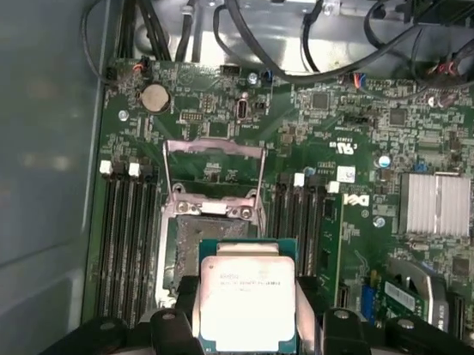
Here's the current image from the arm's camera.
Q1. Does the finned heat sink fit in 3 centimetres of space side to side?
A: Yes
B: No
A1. B

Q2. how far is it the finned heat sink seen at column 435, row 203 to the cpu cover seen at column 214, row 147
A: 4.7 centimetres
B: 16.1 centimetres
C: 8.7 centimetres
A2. B

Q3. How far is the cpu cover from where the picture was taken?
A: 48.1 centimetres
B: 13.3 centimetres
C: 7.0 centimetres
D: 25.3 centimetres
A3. D

